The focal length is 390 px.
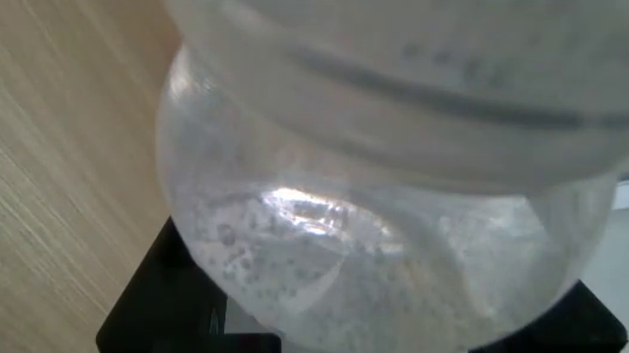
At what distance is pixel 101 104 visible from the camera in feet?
1.31

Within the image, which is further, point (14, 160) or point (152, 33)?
point (152, 33)

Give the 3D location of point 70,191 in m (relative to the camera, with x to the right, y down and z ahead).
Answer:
(-0.234, 0.014, 0.360)

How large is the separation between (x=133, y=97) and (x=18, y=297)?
0.23 m

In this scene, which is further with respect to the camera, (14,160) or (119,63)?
(119,63)

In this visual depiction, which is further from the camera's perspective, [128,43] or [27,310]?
[128,43]

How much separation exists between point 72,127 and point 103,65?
0.08 meters

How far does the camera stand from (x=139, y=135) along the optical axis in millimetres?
429

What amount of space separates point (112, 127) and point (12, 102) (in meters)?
0.09

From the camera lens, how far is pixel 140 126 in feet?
1.42

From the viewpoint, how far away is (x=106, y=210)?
0.38 m

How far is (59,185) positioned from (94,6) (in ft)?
0.68

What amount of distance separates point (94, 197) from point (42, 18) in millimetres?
186

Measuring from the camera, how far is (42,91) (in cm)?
35.4

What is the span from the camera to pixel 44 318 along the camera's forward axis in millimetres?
324

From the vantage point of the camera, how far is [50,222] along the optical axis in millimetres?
341

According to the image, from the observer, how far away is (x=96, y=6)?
417mm

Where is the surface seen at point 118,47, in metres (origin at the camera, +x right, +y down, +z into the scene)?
(-0.225, -0.148, 0.428)

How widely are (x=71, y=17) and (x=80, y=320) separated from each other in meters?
0.31

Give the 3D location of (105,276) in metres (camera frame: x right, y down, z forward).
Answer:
(-0.205, 0.098, 0.372)

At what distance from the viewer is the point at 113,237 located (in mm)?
384
